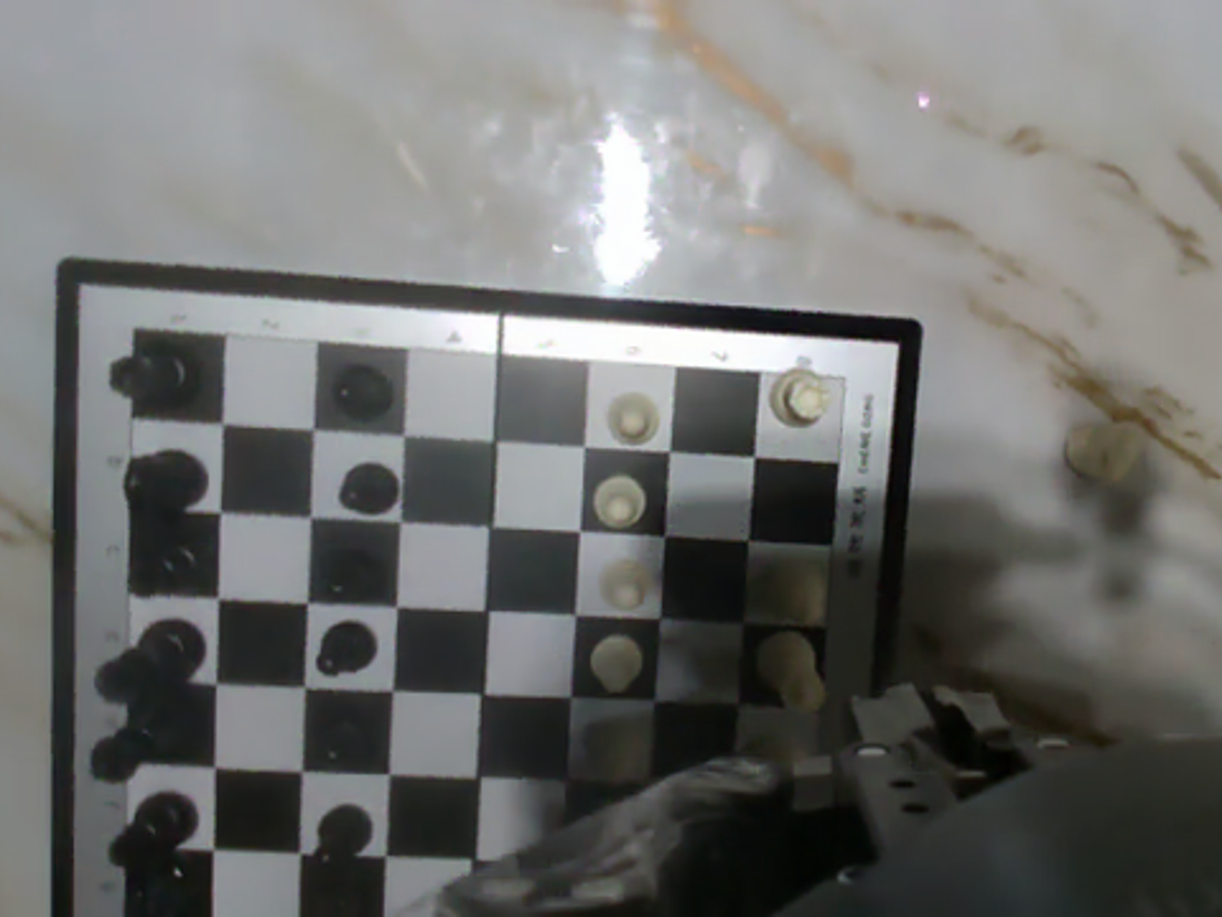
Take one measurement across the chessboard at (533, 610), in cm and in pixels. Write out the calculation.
Real span ≈ 21.7 cm
Edge pixels: (56, 587), (893, 628)
Span in pixels = √((893 − 56)² + (628 − 587)²) = 838 px
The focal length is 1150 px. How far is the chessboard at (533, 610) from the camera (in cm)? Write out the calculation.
Depth = focal length × real span / span in pixels = 1150 × 21.7 / 838 = 29.8 cm
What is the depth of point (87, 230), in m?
0.30
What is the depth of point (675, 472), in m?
0.30
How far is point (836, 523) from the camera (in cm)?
30.7
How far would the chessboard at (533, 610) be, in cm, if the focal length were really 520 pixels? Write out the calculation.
Depth = focal length × real span / span in pixels = 520 × 21.7 / 838 = 13.5 cm
